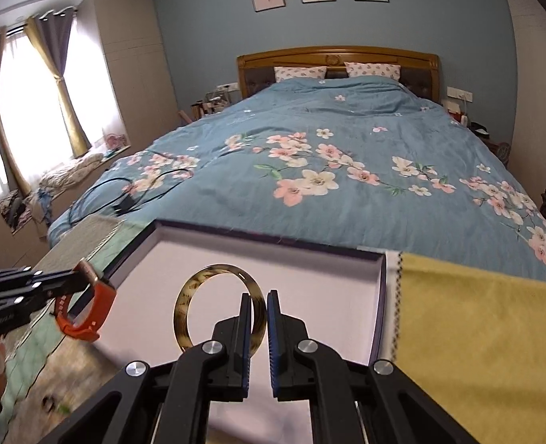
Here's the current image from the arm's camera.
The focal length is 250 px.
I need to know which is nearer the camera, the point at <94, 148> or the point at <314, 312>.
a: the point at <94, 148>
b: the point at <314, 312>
b
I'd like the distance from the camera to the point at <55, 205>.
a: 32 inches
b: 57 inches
b
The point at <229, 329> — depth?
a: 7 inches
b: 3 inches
b
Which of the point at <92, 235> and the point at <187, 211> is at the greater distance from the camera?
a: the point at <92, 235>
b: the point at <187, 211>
b
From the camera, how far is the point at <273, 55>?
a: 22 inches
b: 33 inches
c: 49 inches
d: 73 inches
d
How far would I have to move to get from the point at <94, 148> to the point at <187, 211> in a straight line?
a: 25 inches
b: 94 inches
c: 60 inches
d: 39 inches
b
